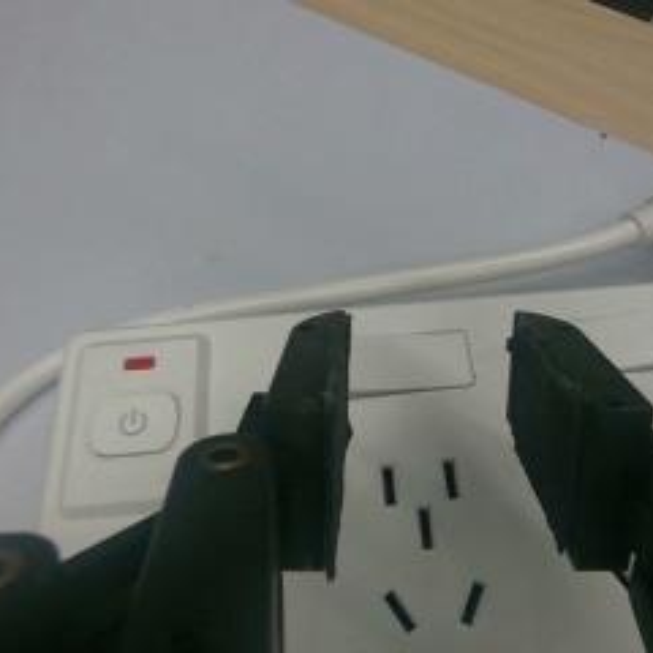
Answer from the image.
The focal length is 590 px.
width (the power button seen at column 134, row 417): 12 millimeters
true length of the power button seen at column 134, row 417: 18 millimeters
